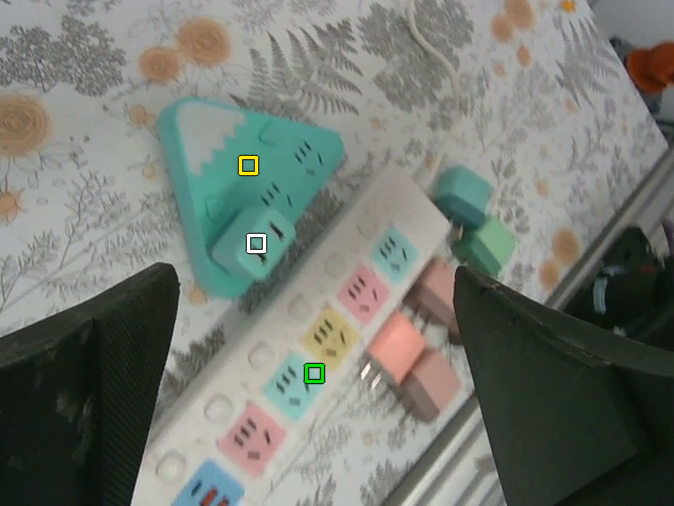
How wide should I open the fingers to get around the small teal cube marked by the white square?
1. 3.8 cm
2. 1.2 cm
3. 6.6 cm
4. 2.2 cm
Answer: 1.
